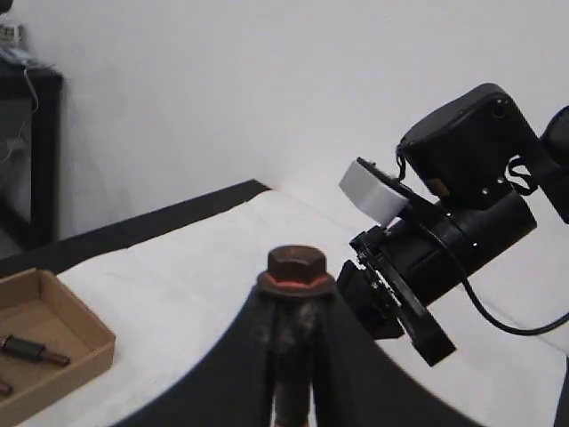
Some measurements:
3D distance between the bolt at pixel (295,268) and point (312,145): 74.2 centimeters
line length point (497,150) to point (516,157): 1.8 centimeters
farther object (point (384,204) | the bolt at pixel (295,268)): point (384,204)
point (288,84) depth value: 83.2 centimeters
